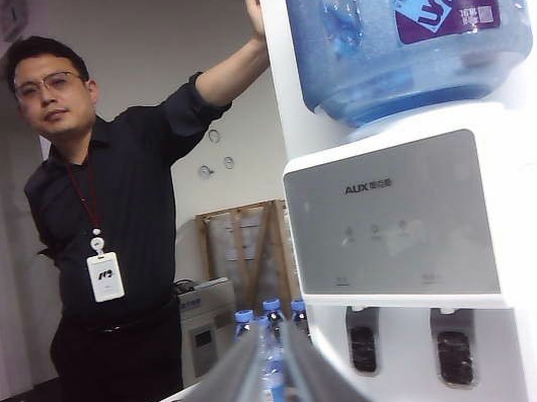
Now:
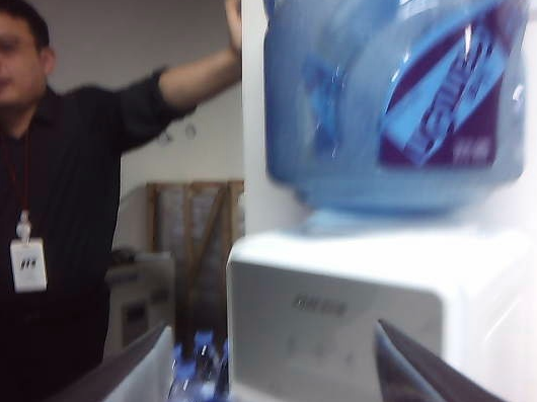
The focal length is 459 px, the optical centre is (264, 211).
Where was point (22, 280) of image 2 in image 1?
[102, 290]
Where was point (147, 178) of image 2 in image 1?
[195, 213]
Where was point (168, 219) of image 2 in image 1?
[220, 246]
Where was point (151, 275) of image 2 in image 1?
[213, 299]
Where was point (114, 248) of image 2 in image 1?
[174, 281]
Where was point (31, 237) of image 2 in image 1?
[105, 251]
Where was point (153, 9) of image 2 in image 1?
[177, 60]
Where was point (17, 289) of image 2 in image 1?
[98, 298]
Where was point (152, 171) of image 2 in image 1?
[198, 205]
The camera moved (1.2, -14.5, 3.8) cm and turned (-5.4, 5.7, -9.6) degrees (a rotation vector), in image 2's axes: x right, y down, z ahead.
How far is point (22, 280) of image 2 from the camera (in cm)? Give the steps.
Same point in image 1: (102, 290)
Lens distortion: small
Corrected for the turn = (102, 290) rotated by (5.4, -5.7, 9.6) degrees = (43, 216)
Shift in y = 216 - 280 = -64 px
Pixels from centre = 216 - 211 = 5 px
Depth = (focal length * move down - pixels from centre * move ahead) / shift = (459 * (-14.5) - 5 * 3.8) / (-64) = (-6655.5 - 19) / (-64) = -6674.5 / (-64) = 104.3 cm
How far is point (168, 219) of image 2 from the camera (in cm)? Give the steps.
Same point in image 1: (220, 246)
Lens distortion: small
Corrected for the turn = (220, 246) rotated by (5.4, -5.7, 9.6) degrees = (172, 191)
Shift in y = 191 - 219 = -28 px
Pixels from centre = 191 - 211 = -20 px
Depth = (focal length * move down - pixels from centre * move ahead) / shift = (459 * (-14.5) - (-20) * 3.8) / (-28) = (-6655.5 - (-76)) / (-28) = -6579.5 / (-28) = 235.0 cm
